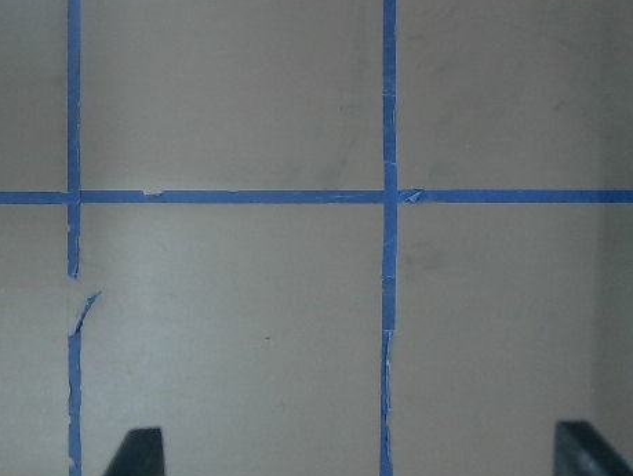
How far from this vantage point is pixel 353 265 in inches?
19.40

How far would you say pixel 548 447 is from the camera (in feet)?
1.634

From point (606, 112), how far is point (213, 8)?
308 millimetres

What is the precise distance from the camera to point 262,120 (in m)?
0.486

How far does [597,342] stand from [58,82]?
461mm

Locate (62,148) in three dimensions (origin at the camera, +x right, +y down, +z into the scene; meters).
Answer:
(-0.198, -0.070, 0.494)

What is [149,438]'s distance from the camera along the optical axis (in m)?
0.139

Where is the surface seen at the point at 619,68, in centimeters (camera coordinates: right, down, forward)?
(22.7, -12.7, 47.1)

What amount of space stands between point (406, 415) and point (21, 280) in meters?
0.319

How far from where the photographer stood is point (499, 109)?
478 mm

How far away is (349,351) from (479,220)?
14.1 centimetres

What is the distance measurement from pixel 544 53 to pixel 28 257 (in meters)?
0.428

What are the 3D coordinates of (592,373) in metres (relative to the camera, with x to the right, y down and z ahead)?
(0.210, 0.103, 0.492)

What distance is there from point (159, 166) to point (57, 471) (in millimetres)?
257

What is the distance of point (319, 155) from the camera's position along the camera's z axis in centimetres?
48.7

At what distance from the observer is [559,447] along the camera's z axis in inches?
5.75

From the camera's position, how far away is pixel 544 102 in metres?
0.476

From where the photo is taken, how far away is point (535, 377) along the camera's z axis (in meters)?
0.494
